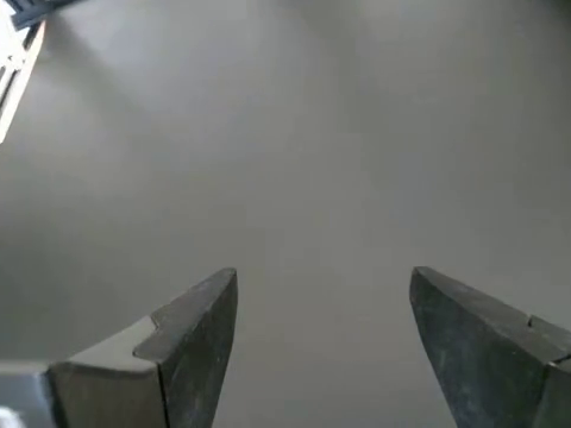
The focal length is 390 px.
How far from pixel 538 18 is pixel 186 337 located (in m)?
0.309

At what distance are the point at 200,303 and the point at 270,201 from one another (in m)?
0.166

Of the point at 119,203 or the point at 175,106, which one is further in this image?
the point at 175,106

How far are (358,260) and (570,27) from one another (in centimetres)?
20.8

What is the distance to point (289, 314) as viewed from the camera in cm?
20.0

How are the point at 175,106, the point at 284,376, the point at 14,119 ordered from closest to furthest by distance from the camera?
the point at 284,376, the point at 175,106, the point at 14,119

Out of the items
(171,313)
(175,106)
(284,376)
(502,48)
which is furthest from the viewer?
(175,106)

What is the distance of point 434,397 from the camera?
162mm

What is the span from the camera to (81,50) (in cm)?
44.0

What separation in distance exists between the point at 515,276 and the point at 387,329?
0.211ft

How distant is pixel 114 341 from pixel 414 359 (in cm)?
14.5

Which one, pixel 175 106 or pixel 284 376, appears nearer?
pixel 284 376

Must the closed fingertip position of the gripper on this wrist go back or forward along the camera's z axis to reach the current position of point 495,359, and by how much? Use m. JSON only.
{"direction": "back", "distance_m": 0.040}

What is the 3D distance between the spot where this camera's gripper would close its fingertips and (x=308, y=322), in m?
0.093

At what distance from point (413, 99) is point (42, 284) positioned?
28.2 centimetres

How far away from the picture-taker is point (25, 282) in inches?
10.64

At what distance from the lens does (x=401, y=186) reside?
0.221 m

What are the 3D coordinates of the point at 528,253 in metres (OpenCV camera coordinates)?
(0.116, 0.019, 0.181)

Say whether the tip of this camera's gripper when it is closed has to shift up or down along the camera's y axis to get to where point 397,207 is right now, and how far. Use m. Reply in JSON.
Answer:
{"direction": "up", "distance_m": 0.023}

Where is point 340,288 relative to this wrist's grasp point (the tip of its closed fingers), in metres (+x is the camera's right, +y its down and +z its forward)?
(0.018, 0.020, 0.090)

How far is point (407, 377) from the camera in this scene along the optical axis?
0.169m

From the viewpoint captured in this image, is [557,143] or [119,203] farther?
[119,203]

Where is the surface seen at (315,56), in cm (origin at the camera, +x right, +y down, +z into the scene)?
(2.4, -12.6, 30.6)

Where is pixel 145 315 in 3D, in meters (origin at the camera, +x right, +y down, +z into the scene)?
(-0.082, 0.060, 0.226)

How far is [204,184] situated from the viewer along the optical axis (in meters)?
0.268

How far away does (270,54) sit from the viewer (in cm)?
32.6

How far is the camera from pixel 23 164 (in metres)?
0.352
